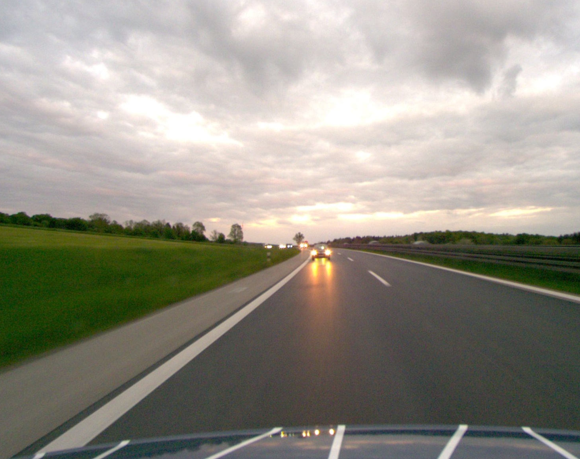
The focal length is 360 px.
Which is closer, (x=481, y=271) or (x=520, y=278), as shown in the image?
(x=520, y=278)

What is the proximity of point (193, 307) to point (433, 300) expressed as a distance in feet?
21.4

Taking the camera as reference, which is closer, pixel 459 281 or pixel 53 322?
pixel 53 322

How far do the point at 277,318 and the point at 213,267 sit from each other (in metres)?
12.6

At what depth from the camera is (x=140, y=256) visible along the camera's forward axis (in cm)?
1784

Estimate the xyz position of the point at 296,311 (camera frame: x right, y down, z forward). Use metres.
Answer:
(0.23, 2.01, 8.81)

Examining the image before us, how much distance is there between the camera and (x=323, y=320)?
7.57m

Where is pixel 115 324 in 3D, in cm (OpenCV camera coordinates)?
(-345, 194, 787)

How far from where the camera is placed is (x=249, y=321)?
8043 millimetres

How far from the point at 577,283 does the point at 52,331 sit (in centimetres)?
1246

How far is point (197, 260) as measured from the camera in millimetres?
21321

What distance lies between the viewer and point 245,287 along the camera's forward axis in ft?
47.3

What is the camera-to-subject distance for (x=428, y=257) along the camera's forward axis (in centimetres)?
2512

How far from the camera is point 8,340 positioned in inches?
244

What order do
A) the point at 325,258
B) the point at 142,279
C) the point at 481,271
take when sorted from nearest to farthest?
the point at 142,279, the point at 481,271, the point at 325,258

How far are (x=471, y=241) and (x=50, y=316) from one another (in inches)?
2645

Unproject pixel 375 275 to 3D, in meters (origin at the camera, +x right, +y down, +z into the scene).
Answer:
(4.31, 2.23, 17.25)

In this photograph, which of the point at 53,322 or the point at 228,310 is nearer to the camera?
the point at 53,322

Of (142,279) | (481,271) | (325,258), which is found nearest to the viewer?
(142,279)

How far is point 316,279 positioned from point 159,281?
6298mm

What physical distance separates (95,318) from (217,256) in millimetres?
18425

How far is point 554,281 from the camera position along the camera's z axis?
10.1m

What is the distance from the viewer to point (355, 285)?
1356cm
